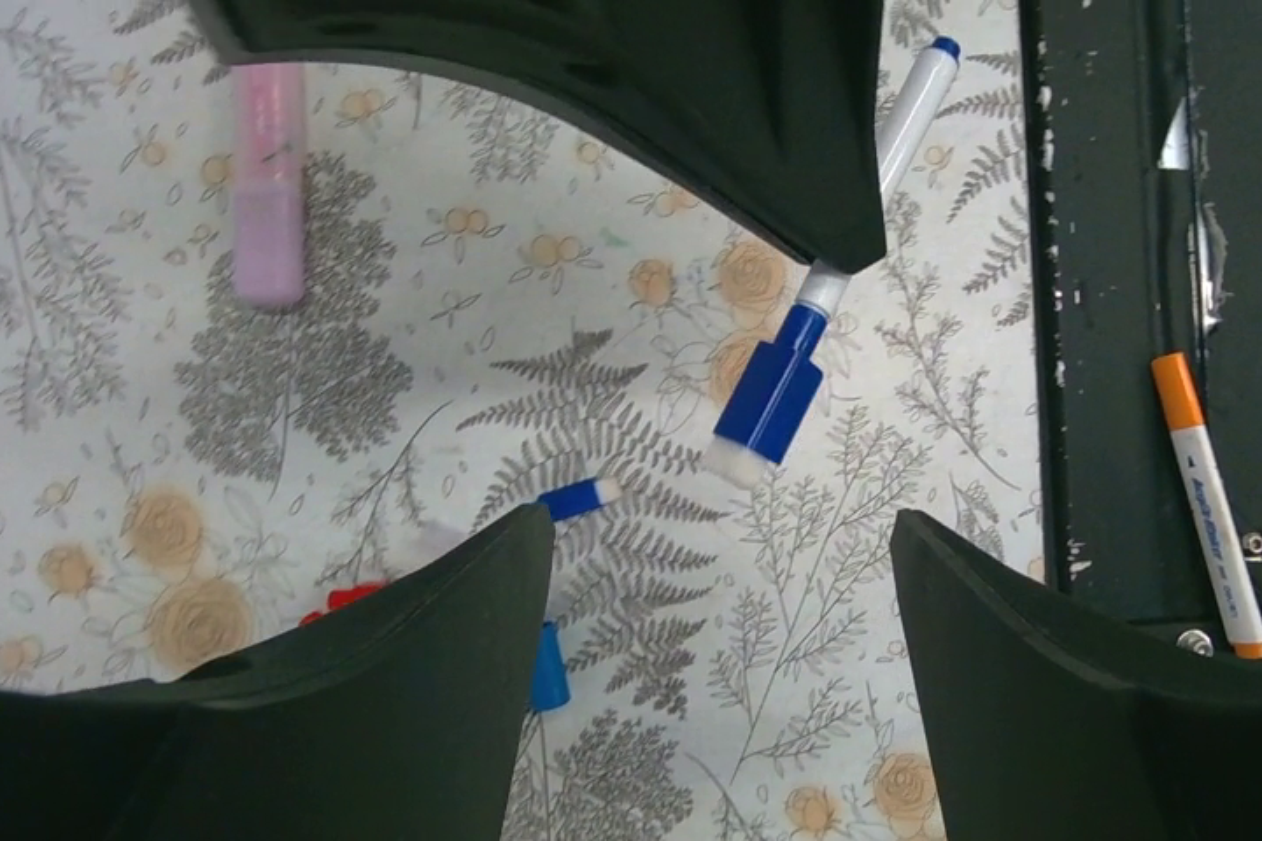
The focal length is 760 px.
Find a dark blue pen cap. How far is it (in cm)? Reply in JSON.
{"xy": [549, 687], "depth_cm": 28.3}
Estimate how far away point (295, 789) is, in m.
0.062
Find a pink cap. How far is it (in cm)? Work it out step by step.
Position in the image: (265, 200)
Edge pixels: (269, 181), (269, 307)
Apparent span = 307 - 181 = 126 px
True span ≈ 5.0 cm
Distance from the camera = focal length × true span / apparent span = 760 × 5.0 / 126 = 30.2 cm
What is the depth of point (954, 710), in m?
0.111
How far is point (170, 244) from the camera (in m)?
0.291
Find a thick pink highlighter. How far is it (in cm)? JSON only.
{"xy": [270, 83], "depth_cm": 29.0}
